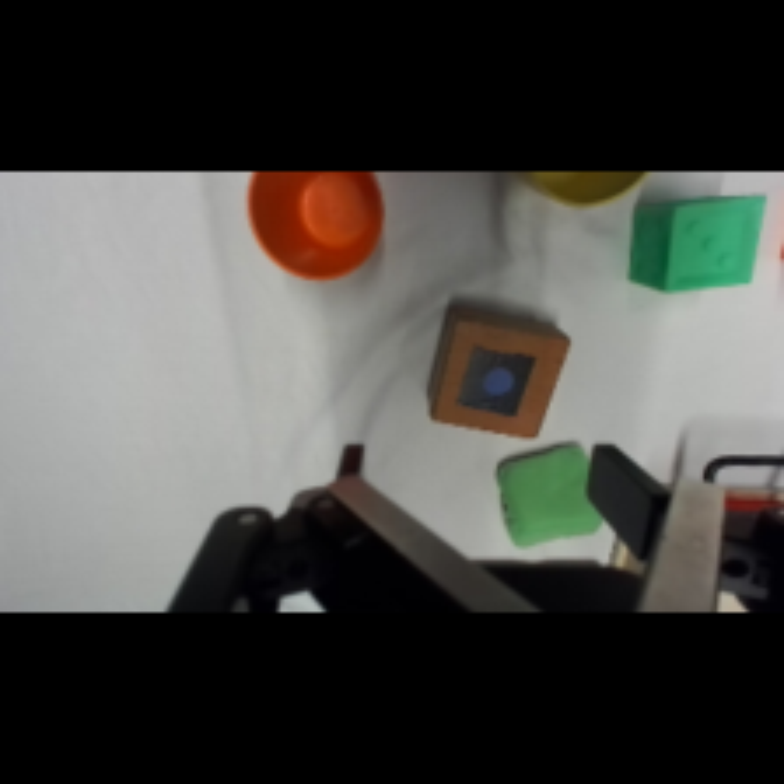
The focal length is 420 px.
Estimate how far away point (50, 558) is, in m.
0.459
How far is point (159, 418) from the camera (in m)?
0.392
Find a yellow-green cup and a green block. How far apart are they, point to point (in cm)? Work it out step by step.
Yellow-green cup: at (575, 190), depth ~ 28.8 cm
Green block: at (708, 243), depth ~ 28.0 cm
Gap across the image ~ 9.3 cm
Depth gap = 28.8 - 28.0 = 0.8 cm
Total distance = sqrt(gap across the image**2 + depth gap**2) = sqrt(9.3**2 + 0.8**2) = 9.3 cm
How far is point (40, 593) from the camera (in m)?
0.479
